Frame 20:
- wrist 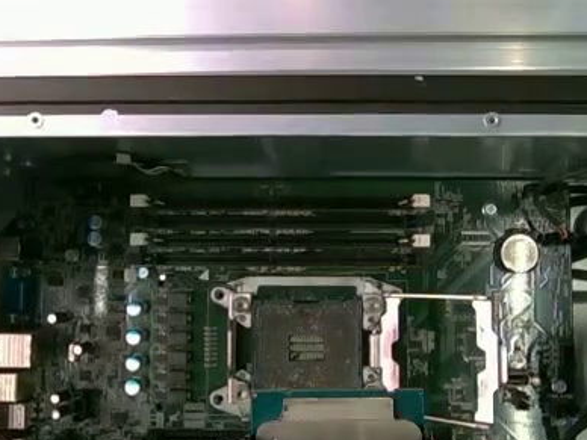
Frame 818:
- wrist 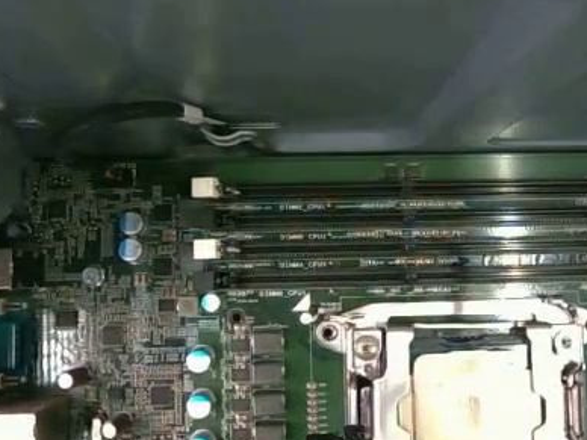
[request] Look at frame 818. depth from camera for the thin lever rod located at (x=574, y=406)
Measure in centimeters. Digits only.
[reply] 20.3
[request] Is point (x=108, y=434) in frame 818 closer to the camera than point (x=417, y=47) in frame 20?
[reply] Yes
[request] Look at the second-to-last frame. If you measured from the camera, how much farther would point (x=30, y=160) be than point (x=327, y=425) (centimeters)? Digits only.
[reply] 12.9
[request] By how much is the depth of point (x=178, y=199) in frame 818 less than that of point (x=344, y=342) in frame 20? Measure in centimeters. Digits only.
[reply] 10.5
